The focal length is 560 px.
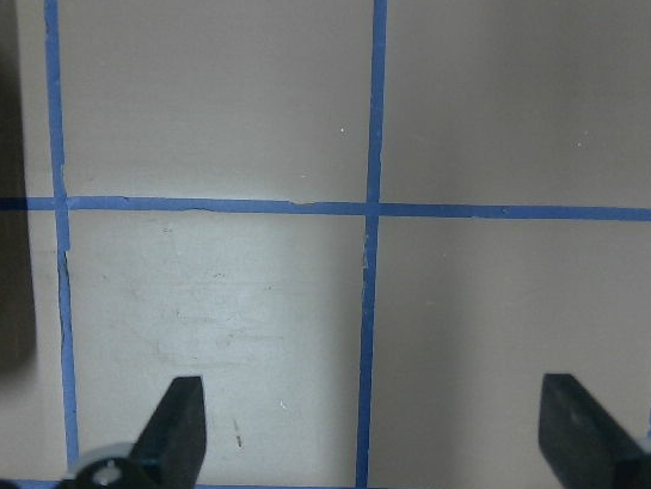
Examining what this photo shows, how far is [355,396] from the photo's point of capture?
44.7 centimetres

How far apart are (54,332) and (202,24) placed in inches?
10.33

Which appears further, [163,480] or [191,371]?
[191,371]

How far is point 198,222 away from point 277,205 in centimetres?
6.2

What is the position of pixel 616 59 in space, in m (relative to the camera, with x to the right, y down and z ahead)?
(0.213, -0.135, 0.407)

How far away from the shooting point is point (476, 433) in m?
0.45

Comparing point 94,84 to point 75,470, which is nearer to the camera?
point 94,84

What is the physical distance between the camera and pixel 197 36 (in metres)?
0.41

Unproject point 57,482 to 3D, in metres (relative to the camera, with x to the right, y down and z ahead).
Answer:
(-0.221, 0.196, 0.459)

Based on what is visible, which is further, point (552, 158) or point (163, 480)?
point (552, 158)

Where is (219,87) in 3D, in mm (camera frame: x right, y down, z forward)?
(-78, -115, 412)

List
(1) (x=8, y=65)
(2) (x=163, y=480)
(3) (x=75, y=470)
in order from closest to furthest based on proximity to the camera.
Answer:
(2) (x=163, y=480)
(1) (x=8, y=65)
(3) (x=75, y=470)

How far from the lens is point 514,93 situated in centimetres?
41.2

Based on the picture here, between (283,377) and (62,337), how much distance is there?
177 millimetres

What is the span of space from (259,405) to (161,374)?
0.08 m

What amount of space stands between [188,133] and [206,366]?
18.2cm

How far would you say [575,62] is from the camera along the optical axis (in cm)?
40.8

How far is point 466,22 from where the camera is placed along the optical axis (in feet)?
1.33

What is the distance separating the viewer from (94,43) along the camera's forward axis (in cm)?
40.8

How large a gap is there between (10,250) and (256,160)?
202 mm

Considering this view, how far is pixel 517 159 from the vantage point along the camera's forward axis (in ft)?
1.37

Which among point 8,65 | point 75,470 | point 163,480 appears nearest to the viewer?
point 163,480

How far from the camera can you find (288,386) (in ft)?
1.46
